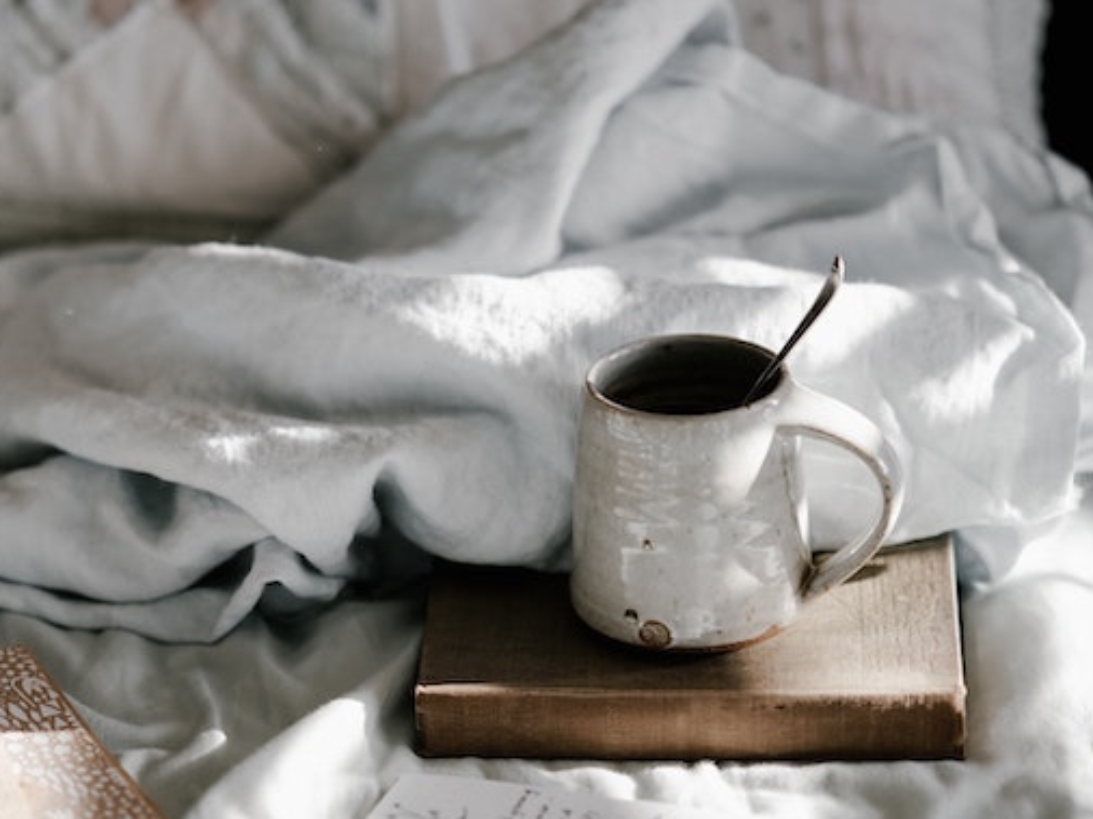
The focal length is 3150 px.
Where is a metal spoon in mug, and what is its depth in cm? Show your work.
Pixel: (802, 327)
Edges: (741, 405), (845, 258)
Size in pixels = √((845 - 741)² + (405 - 258)²) = 180 px
True size ≈ 6.2 cm
Depth = focal length · true size / size in pixels = 3150 · 6.2 / 180 = 108.5 cm
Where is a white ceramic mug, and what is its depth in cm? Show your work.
Pixel: (705, 495)
Edges: (662, 647), (748, 340)
Size in pixels = √((748 - 662)² + (647 - 340)²) = 319 px
True size ≈ 11.3 cm
Depth = focal length · true size / size in pixels = 3150 · 11.3 / 319 = 111.6 cm
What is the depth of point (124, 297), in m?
1.263
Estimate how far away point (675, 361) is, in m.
1.136
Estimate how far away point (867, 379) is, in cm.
118.8
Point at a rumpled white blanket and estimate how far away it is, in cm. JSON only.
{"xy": [500, 331], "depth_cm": 119.1}
